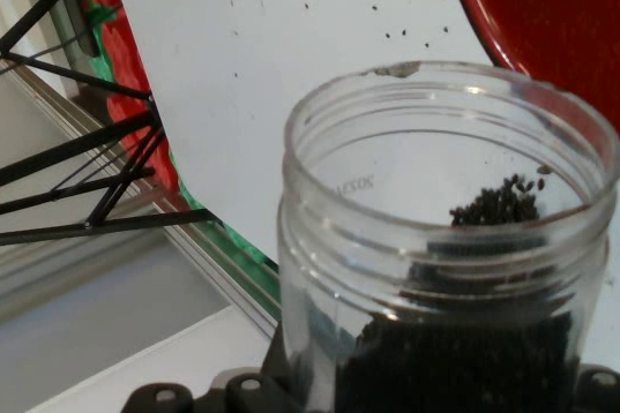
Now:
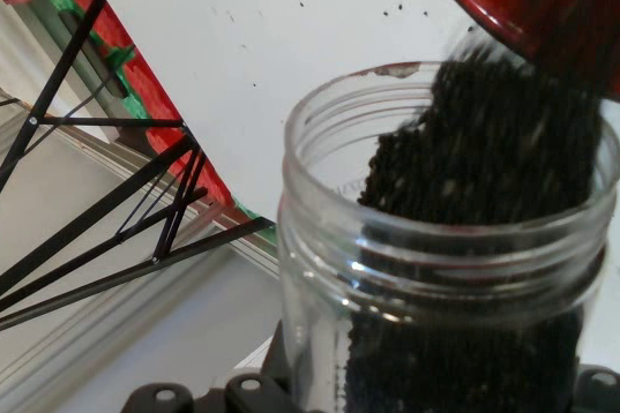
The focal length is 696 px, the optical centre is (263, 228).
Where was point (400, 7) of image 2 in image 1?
[403, 32]
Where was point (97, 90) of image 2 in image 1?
[68, 42]
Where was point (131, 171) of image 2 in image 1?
[79, 132]
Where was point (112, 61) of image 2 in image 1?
[91, 17]
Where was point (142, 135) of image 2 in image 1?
[102, 99]
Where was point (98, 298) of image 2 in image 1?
[17, 250]
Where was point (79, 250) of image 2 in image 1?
[9, 197]
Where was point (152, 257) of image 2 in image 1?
[85, 222]
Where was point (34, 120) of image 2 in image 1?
out of view
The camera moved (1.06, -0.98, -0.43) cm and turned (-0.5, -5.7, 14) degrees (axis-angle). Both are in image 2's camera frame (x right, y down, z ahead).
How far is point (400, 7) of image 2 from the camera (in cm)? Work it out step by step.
In image 1: (403, 32)
Lens distortion: small
With the camera's turn undone = (403, 32) rotated by (0.5, 5.7, -14) degrees = (422, -16)
Shift in y = -16 - 7 = -23 px
Pixels from centre = -16 - 228 = -244 px
Depth = (focal length * move down - pixels from centre * move ahead) / shift = (696 * (-0.98) - (-244) * (-0.43)) / (-23) = (-682.08 - 104.92) / (-23) = -787 / (-23) = 34.2 cm
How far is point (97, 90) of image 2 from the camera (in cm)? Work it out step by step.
In image 1: (68, 42)
Lens distortion: small
With the camera's turn undone = (68, 42) rotated by (0.5, 5.7, -14) degrees = (101, 84)
Shift in y = 84 - 90 = -6 px, too small to triangulate
Depth ~ 119.1 cm
